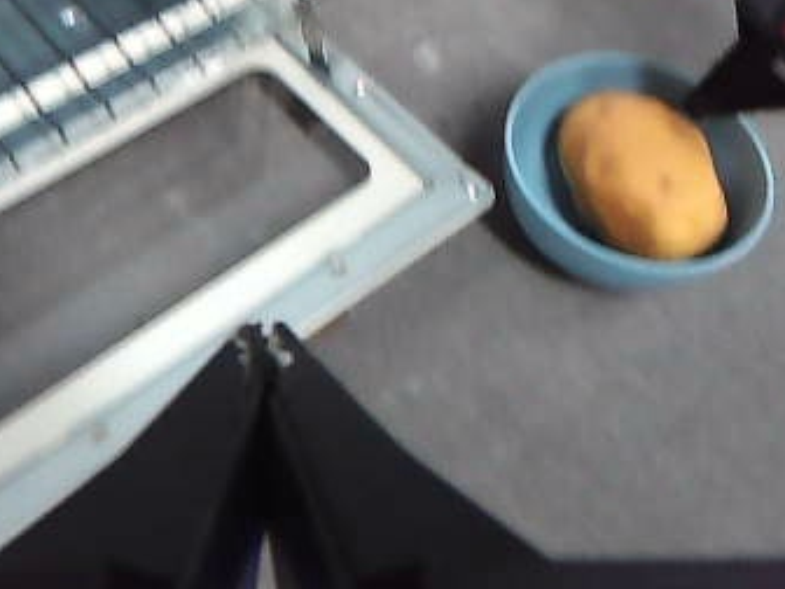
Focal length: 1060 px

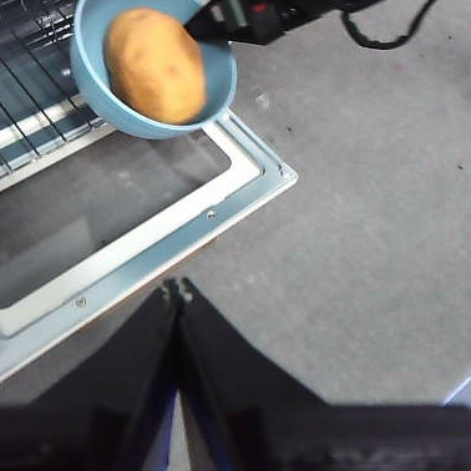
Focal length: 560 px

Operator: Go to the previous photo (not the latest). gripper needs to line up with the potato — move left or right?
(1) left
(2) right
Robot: 2
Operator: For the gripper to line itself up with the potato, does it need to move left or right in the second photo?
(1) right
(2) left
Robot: 2
